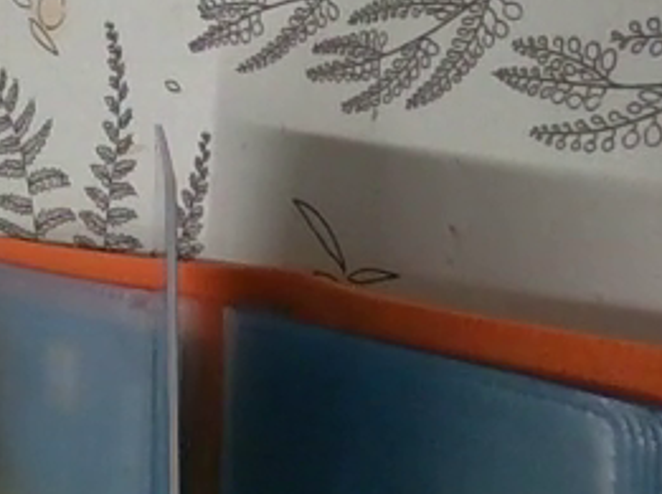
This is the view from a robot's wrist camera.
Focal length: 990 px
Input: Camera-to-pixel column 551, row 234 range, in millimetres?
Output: 112
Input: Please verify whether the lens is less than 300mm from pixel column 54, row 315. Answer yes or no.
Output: Yes.
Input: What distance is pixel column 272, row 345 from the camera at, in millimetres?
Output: 126
